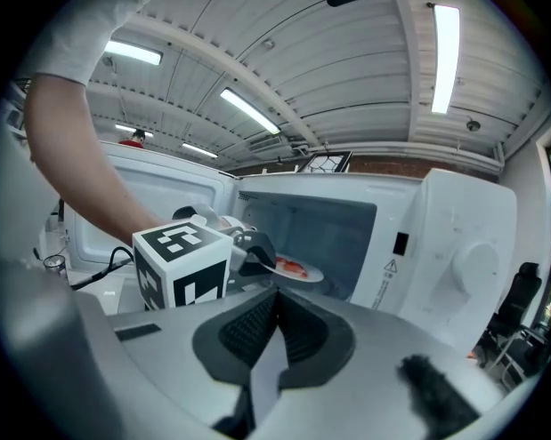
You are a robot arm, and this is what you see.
Quick one: depth of the surface at column 240, row 163?
=> 4.37m.
How far does the camera sit from the surface at column 209, row 135?
=> 3.29m.
how far away is the surface at column 327, row 240 from the camera in this shot
=> 0.40m.
